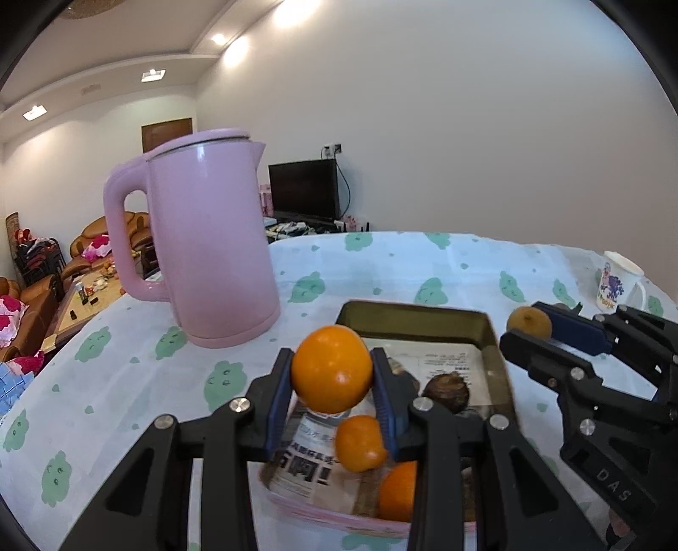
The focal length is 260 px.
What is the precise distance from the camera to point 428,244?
0.385 metres

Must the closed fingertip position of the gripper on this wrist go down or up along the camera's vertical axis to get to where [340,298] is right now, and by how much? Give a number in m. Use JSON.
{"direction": "up", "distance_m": 0.024}

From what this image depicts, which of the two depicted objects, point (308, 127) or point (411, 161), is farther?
point (308, 127)

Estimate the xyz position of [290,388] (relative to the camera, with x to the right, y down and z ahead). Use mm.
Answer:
(-17, 40, 100)

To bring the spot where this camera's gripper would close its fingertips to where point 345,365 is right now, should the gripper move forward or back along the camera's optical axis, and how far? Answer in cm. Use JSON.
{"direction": "back", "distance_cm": 3.4}

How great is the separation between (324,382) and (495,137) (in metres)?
1.429

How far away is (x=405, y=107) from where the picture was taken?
1.199 m

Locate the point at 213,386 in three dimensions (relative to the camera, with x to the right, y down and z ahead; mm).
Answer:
(-113, 91, 214)

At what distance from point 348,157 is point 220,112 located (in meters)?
2.266

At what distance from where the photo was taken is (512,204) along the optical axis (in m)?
1.030

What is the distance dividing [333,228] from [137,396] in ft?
5.354

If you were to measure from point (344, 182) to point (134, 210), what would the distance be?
3.309 meters

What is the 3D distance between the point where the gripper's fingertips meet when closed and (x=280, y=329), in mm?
177

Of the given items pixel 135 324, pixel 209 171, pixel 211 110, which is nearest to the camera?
pixel 209 171

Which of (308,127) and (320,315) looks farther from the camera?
(308,127)

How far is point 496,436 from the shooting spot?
5.7 centimetres

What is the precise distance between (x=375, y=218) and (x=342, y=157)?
19.86 inches

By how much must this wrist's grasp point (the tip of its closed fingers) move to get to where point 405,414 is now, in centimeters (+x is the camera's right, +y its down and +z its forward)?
(2.4, 0.5, -5.7)

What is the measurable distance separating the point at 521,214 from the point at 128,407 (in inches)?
59.43

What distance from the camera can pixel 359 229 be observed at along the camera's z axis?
5.262 ft

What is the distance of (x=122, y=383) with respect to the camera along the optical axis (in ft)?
0.650

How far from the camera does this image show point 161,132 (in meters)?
2.791

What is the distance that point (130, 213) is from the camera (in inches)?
102.85

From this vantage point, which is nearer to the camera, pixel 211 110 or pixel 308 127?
pixel 308 127

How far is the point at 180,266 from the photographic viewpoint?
0.231 metres

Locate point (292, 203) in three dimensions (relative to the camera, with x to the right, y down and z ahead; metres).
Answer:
(-0.326, -0.696, 1.992)

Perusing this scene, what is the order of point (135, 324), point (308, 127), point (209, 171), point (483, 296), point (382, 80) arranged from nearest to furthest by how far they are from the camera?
1. point (209, 171)
2. point (135, 324)
3. point (483, 296)
4. point (382, 80)
5. point (308, 127)
